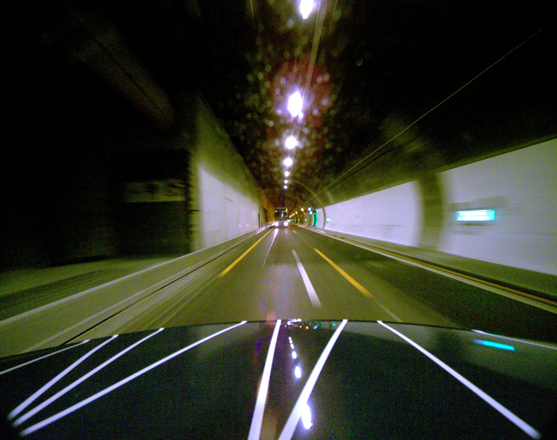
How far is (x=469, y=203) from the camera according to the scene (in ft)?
20.9

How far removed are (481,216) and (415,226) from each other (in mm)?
2988

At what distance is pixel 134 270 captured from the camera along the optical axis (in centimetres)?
734

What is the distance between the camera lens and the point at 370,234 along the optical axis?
13206 mm

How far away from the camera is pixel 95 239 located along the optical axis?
9106 mm

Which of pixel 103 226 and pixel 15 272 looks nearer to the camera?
pixel 15 272

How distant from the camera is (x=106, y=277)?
20.6ft

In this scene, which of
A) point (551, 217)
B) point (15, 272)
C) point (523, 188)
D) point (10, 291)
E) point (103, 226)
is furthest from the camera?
point (103, 226)

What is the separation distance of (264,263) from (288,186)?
26.7m

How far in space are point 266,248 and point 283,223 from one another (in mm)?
28444

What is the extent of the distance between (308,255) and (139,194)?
8547mm

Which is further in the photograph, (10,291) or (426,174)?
(426,174)

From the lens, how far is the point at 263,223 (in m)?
37.4

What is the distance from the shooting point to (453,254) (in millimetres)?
6743

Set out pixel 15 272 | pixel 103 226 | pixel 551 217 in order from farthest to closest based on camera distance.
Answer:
pixel 103 226 > pixel 15 272 > pixel 551 217

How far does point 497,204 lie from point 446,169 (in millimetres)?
1894

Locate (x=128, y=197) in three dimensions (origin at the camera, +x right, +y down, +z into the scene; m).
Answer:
(-7.23, -1.18, 9.36)

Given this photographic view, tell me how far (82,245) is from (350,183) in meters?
16.3

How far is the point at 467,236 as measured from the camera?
6.43 m

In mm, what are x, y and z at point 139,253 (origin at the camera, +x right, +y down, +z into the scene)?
(-6709, 1482, 9364)

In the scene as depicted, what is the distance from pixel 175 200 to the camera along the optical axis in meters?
9.31

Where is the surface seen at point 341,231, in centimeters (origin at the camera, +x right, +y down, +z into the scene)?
(620, 89, 1949)

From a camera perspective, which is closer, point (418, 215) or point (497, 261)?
point (497, 261)
